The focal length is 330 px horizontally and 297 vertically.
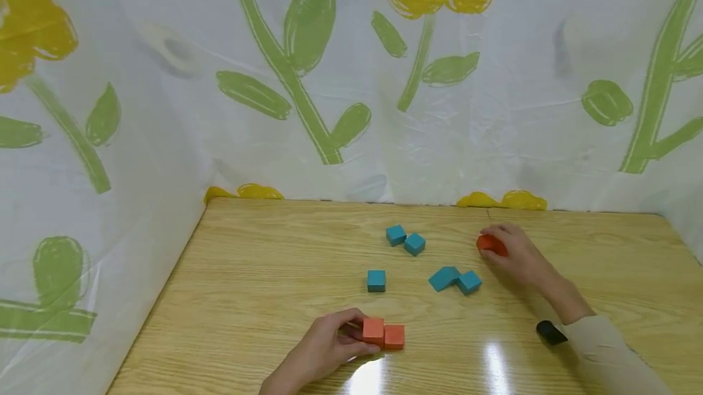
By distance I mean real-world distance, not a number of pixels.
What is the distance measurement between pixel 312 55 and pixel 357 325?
46.5 cm

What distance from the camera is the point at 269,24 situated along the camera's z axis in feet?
1.514

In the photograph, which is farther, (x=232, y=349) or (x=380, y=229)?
(x=380, y=229)

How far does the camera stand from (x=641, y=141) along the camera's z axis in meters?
0.528

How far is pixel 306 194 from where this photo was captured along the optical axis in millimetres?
746

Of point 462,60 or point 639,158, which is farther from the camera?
point 639,158

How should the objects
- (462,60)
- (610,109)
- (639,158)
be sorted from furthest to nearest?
(639,158) → (610,109) → (462,60)

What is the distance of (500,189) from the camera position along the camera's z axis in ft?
2.153

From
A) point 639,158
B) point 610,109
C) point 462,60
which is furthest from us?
point 639,158

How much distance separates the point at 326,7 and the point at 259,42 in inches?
4.56

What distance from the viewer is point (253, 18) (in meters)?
0.466

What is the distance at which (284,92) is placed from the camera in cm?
55.1

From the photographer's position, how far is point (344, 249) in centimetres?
65.8

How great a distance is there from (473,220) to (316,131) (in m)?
0.377

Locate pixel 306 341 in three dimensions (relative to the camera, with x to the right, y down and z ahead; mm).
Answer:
(-57, 208, 457)

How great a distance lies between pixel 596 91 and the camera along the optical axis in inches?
18.66

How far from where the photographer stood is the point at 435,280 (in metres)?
0.589

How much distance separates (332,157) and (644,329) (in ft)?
2.027

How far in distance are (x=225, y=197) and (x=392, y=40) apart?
0.539 metres

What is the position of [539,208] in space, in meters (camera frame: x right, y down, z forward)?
(0.404, 0.028, 0.679)

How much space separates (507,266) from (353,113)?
39.7 centimetres

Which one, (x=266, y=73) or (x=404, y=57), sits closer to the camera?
(x=404, y=57)

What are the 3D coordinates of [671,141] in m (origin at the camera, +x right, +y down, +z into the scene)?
(0.564, -0.108, 0.522)
